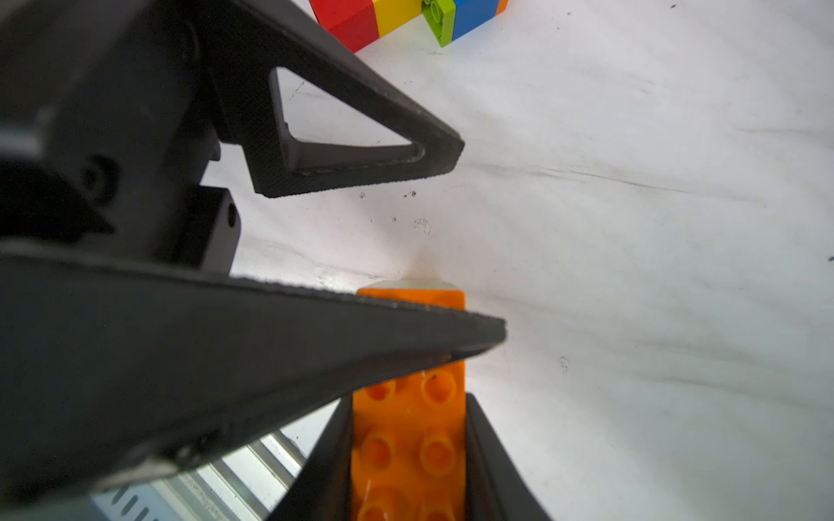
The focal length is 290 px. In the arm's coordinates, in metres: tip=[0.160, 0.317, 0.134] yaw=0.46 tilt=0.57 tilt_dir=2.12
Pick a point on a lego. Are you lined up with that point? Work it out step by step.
Lego: pixel (409, 413)
Spot straight below the gripper: (409, 416)
Offset right in the picture: about 0.001 m
Offset up in the picture: about 0.009 m
Picture right, in the arm's axes = (cos(yaw), sin(yaw)) = (cos(0.46), sin(0.46)) = (0.896, 0.444)
Picture up, in the arm's axes = (-sin(yaw), cos(yaw)) = (-0.444, 0.896)
Move = offset right * picture right + offset up * picture up = 0.001 * (0.896, 0.444) + 0.009 * (-0.444, 0.896) = (-0.003, 0.009) m
Target = tip + move = (0.160, 0.317) + (-0.003, 0.009) = (0.157, 0.326) m
Distance to move = sqrt((-0.003)^2 + 0.009^2) = 0.009 m
Lined up (within 0.02 m)? 0.009 < 0.02, so yes
